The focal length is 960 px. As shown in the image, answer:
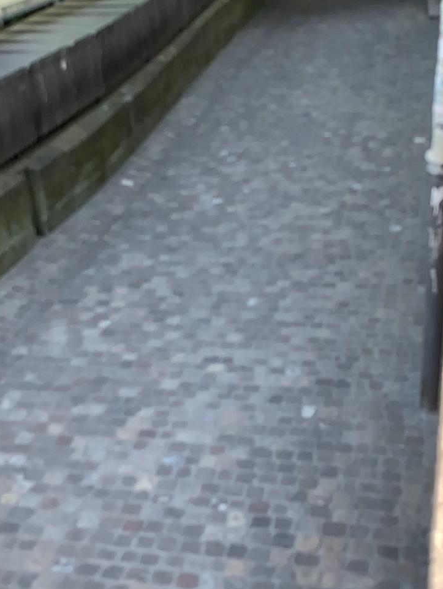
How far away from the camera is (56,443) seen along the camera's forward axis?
4.90m

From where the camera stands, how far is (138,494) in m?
4.46

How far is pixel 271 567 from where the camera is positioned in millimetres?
3955

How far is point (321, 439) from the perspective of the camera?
4773mm

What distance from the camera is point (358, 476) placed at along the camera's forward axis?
448 cm

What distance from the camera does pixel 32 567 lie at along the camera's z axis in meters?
4.05
